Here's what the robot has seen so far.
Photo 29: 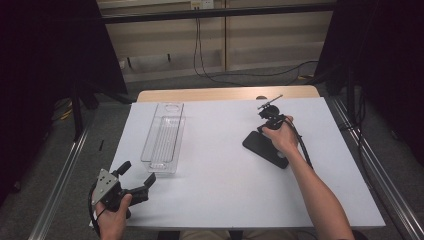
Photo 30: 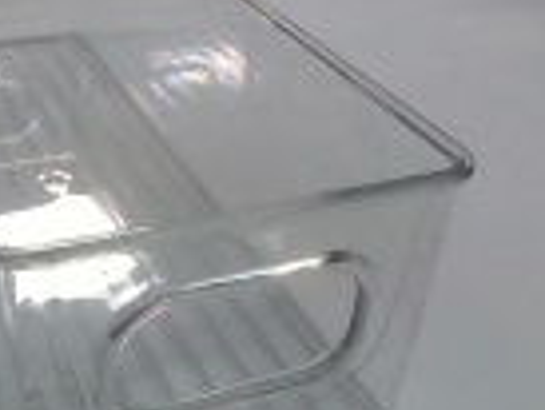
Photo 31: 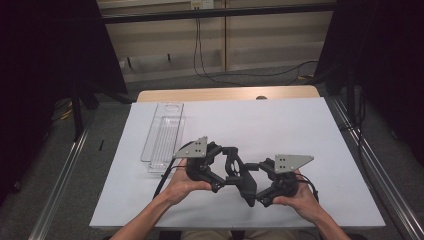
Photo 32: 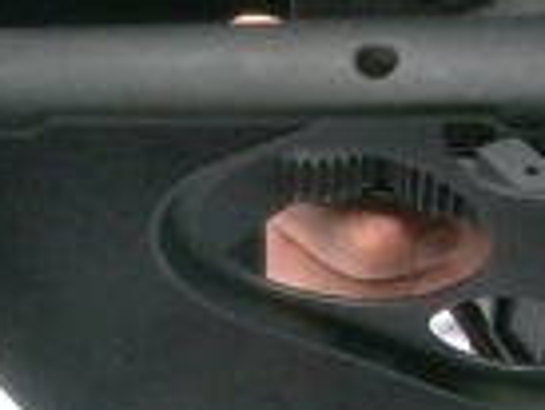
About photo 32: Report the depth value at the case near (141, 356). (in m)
0.086
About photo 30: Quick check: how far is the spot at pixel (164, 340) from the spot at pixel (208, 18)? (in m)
0.097
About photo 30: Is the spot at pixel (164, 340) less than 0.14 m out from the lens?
no
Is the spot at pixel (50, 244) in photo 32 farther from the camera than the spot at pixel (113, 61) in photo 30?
no
